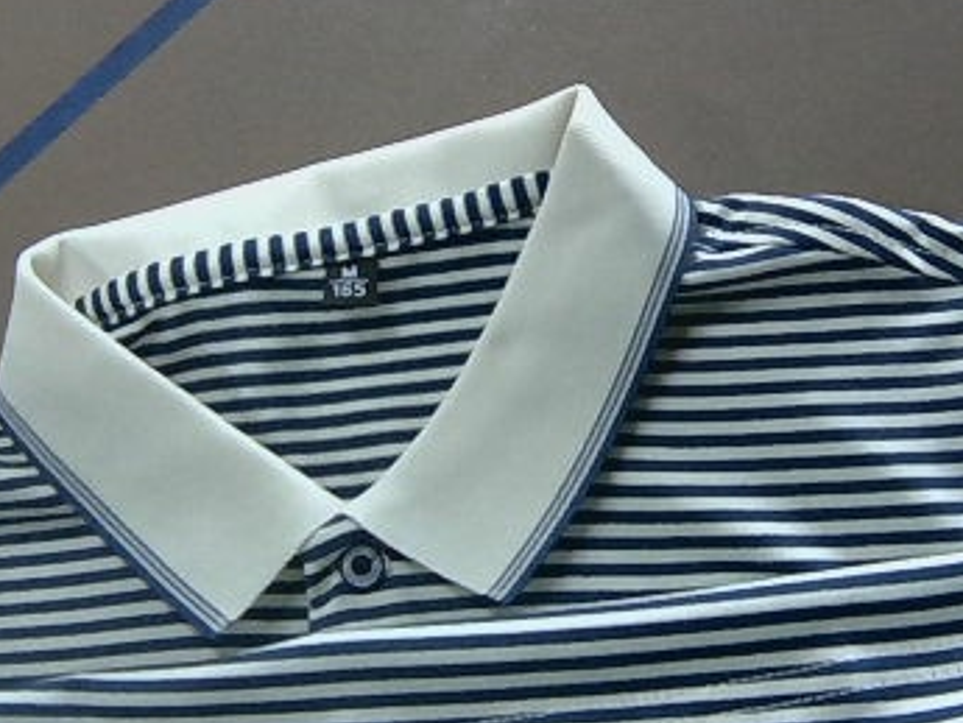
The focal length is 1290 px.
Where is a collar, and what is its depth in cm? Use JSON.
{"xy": [199, 506], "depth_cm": 31.6}
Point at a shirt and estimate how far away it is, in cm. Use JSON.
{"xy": [461, 534], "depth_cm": 30.4}
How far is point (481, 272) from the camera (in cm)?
32.6
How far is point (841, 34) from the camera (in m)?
0.34
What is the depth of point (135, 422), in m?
0.33
